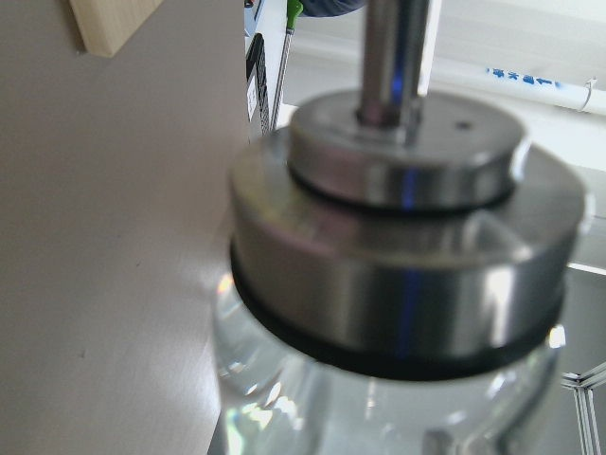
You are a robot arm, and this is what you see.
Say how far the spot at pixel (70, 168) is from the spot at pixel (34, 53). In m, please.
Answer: Looks like 0.08 meters.
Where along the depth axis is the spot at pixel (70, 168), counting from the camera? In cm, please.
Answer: About 28 centimeters from the camera.
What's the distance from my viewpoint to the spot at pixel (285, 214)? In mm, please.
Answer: Close to 322 millimeters.
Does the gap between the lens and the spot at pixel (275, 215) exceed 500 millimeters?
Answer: no
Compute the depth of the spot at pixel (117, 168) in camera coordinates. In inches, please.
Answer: Its depth is about 13 inches.
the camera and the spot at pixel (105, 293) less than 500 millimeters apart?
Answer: yes
